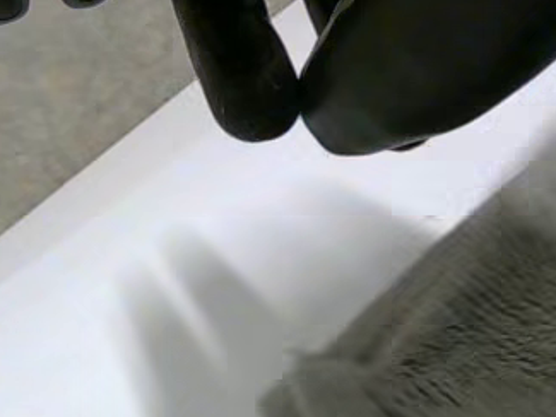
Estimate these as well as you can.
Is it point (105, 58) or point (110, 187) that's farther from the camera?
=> Looks like point (105, 58).
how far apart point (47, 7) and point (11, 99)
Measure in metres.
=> Just about 0.075 metres.
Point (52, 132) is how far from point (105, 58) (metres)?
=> roughly 0.071 metres
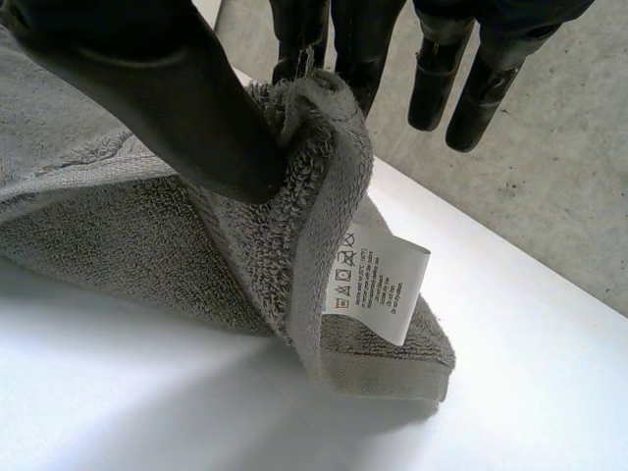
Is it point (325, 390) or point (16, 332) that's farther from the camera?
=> Looks like point (325, 390).
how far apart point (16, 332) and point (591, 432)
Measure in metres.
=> Just about 0.421 metres.
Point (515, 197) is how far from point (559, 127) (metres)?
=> roughly 0.117 metres
